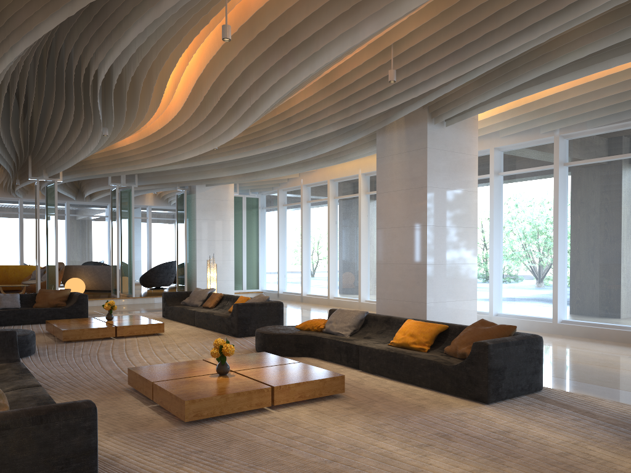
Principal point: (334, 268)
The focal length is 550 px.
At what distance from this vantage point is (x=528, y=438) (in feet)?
13.4

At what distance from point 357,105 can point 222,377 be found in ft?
16.3

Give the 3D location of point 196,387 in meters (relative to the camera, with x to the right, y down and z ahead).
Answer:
(-1.21, 1.05, 4.81)

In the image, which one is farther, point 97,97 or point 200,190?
point 200,190

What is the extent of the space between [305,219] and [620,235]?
30.4ft

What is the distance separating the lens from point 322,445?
3948 mm

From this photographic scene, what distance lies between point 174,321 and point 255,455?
8.26 metres

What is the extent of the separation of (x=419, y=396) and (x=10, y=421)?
3.60 meters

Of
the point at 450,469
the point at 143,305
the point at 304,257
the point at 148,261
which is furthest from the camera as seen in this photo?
the point at 148,261

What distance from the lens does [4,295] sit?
11.1m

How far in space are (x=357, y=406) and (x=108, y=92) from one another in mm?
8130

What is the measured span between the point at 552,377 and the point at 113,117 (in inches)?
308

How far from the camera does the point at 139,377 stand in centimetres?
532

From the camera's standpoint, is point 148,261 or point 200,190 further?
point 148,261

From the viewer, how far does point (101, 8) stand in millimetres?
5548

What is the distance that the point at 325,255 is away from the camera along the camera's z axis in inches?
618

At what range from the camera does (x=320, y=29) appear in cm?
577

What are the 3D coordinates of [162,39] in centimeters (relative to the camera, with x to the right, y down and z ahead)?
(-194, -259, 619)

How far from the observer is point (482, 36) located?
584 centimetres

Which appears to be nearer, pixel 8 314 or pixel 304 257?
pixel 8 314

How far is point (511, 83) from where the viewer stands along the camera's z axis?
6.88 metres

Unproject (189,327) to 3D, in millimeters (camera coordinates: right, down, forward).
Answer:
(-2767, 1144, 10431)

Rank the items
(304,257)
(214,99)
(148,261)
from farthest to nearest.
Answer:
1. (148,261)
2. (304,257)
3. (214,99)
